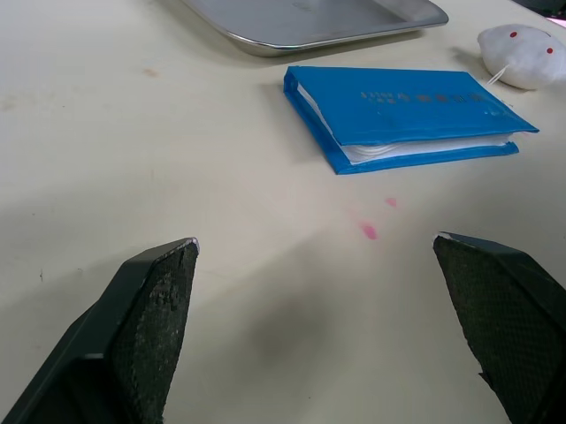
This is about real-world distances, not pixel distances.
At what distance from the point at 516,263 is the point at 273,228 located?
0.104 m

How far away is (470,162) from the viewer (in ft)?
0.786

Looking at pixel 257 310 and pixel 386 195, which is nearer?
pixel 257 310

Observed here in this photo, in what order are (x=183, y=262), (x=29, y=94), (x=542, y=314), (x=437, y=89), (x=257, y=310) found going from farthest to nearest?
(x=437, y=89) > (x=29, y=94) > (x=257, y=310) > (x=183, y=262) > (x=542, y=314)

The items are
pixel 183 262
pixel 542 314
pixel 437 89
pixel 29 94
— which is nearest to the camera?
pixel 542 314

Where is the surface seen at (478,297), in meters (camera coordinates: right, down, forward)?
(0.045, 0.020, 0.081)

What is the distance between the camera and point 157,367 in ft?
0.229

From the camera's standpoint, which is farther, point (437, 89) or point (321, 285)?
point (437, 89)

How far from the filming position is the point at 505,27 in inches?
13.76

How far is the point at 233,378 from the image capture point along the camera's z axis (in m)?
0.114

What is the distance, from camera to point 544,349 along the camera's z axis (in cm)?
6.0

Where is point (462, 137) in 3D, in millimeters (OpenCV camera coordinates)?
(114, -48, 222)

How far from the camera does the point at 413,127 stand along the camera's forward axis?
0.212 meters

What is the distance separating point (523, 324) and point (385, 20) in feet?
1.351

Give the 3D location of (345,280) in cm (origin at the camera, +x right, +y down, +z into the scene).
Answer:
(2.7, 3.0, 15.1)

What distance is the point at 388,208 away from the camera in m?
0.190

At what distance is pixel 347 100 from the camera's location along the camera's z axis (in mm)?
215

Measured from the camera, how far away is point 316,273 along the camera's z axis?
0.495 ft

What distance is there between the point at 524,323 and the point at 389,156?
16.0 centimetres

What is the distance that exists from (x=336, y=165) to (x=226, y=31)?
129mm

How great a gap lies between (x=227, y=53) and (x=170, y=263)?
0.219 meters

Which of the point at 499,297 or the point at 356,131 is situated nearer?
the point at 499,297

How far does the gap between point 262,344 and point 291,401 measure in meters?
0.021
